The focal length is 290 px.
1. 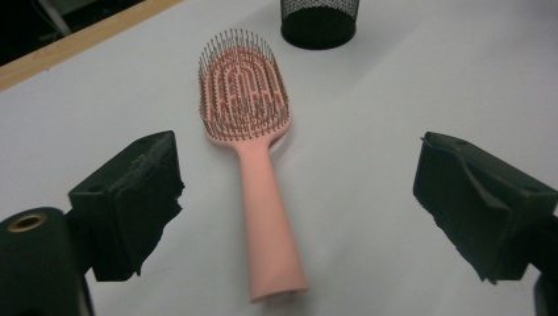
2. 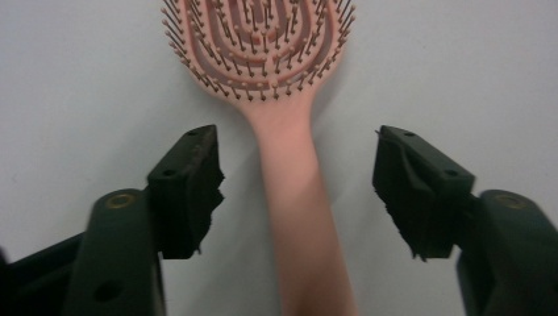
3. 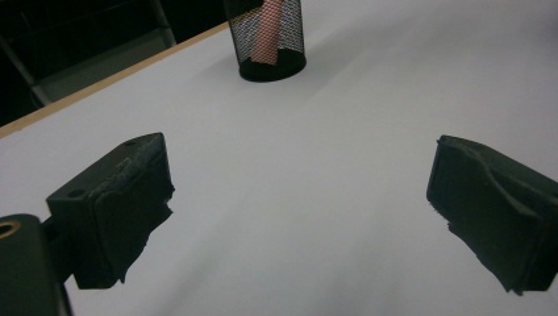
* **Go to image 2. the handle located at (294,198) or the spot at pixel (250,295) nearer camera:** The handle located at (294,198).
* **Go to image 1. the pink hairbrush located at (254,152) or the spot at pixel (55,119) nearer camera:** The pink hairbrush located at (254,152).
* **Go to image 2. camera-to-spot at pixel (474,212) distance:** 6.9 centimetres.
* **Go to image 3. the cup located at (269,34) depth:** 29.5 centimetres.
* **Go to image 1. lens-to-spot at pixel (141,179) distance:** 7.5 centimetres.
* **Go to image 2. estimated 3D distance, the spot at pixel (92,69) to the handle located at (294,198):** 11.4 centimetres.
